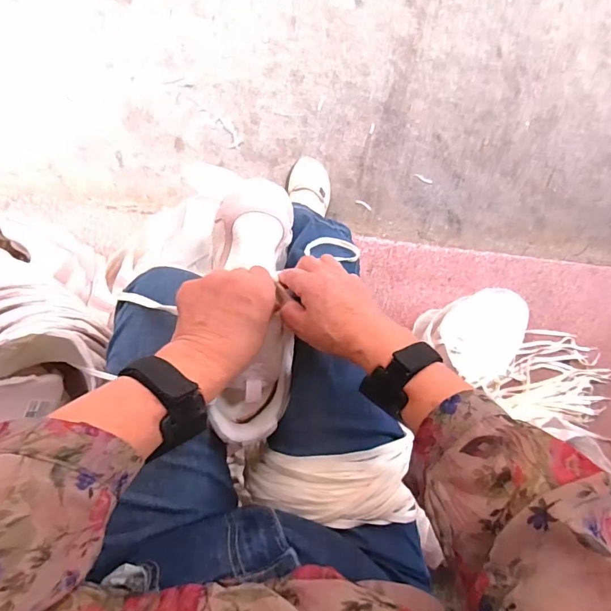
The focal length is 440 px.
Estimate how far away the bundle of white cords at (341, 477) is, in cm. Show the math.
Edges: (245, 486), (408, 469)
Actual span ≈ 16.3 cm
Span in the image = √((408 − 245)² + (486 − 469)²) = 164 px
Depth = focal length × actual span ÷ span in the image = 440 × 16.3 ÷ 164 = 43.7 cm
